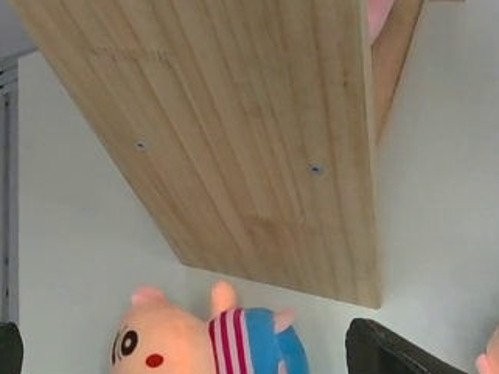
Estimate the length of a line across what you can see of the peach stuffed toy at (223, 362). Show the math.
True span: about 15.8 cm
Opposite edges: (113, 371), (305, 357)
Span in the image = sqrt((305 - 113)^2 + (371 - 357)^2) = 193 px
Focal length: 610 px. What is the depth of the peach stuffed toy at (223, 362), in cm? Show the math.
Distance = focal length * true span / span in the image = 610 * 15.8 / 193 = 49.9 cm
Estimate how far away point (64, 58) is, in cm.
37.7
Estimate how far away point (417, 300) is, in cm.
53.4
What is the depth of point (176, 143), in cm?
41.7
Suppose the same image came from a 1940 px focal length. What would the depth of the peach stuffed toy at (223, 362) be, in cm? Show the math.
Distance = focal length * true span / span in the image = 1940 * 15.8 / 193 = 158.8 cm
